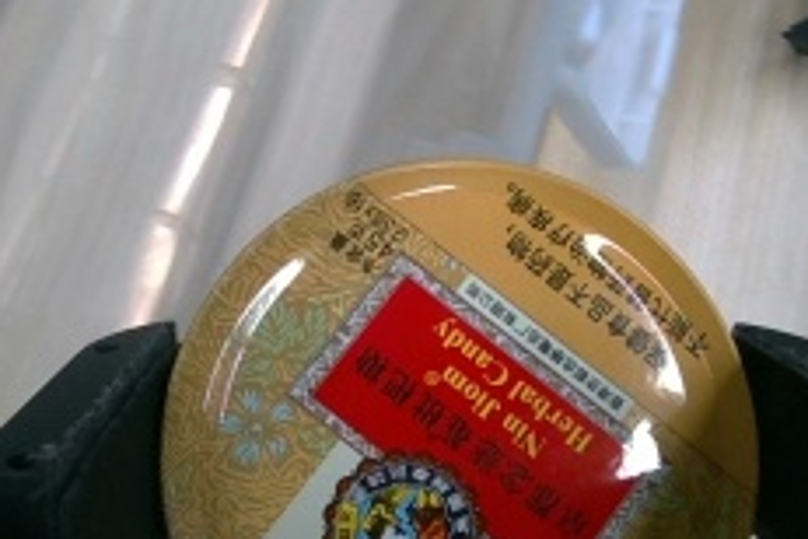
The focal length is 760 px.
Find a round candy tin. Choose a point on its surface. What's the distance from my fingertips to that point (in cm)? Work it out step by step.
Where the fingertips would meet: pixel (449, 372), depth ≈ 11.4 cm
Round candy tin: pixel (459, 421), depth ≈ 8.3 cm
Forward = object depth - fingertip depth = 8.3 - 11.4 = -3.1 cm
Right of the fingertips ≈ -0.1 cm
Down from the fingertips ≈ 0.3 cm
Total distance = √(forward² + right² + down²) = √((-3.1)² + (-0.1)² + 0.3²) = 3.1 cm
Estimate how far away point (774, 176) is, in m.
0.261
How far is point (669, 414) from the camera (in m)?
0.085
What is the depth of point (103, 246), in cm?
24.7
